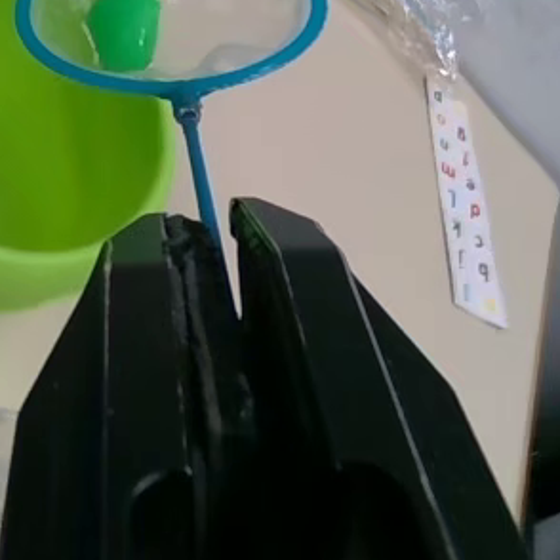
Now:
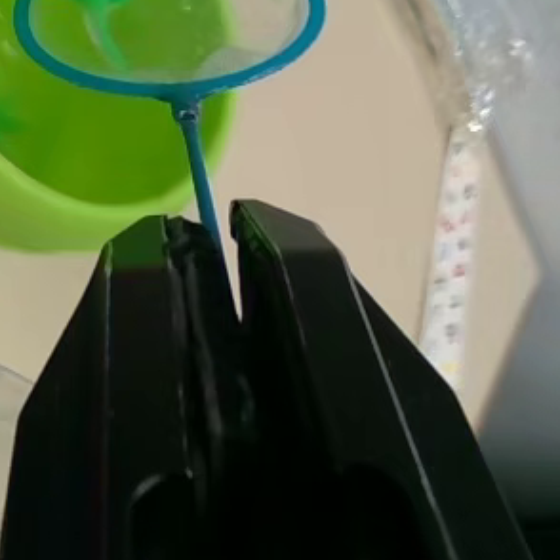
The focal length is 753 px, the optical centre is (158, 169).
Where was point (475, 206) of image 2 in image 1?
[471, 146]
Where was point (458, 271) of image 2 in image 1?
[474, 211]
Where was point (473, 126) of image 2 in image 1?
[445, 71]
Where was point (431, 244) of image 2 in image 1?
[439, 193]
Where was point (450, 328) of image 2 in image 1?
[482, 267]
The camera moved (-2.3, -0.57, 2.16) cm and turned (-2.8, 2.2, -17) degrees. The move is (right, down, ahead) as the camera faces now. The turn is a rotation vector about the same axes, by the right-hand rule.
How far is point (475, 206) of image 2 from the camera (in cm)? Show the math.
In image 1: (471, 146)
Lens distortion: small
Without the rotation = (471, 146) rotated by (2.8, -2.2, 17) degrees = (436, 197)
Disparity in x = 436 - 475 = -39 px
Pixels from centre = 436 - 158 = 278 px
Depth = (focal length * move right - pixels from centre * move ahead) / disparity = (753 * (-2.3) - 278 * 2.16) / (-39) = (-1731.9 - 600.48) / (-39) = -2332.38 / (-39) = 59.8 cm
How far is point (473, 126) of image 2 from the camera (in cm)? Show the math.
In image 1: (445, 71)
Lens distortion: small
Without the rotation = (445, 71) rotated by (2.8, -2.2, 17) degrees = (435, 119)
Disparity in x = 435 - 473 = -38 px
Pixels from centre = 435 - 158 = 277 px
Depth = (focal length * move right - pixels from centre * move ahead) / disparity = (753 * (-2.3) - 277 * 2.16) / (-38) = (-1731.9 - 598.32) / (-38) = -2330.22 / (-38) = 61.3 cm
